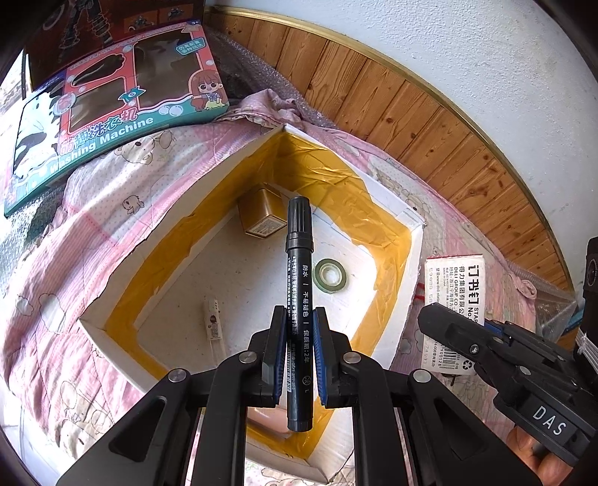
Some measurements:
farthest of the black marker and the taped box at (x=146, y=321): The taped box.
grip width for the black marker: 1.2 centimetres.
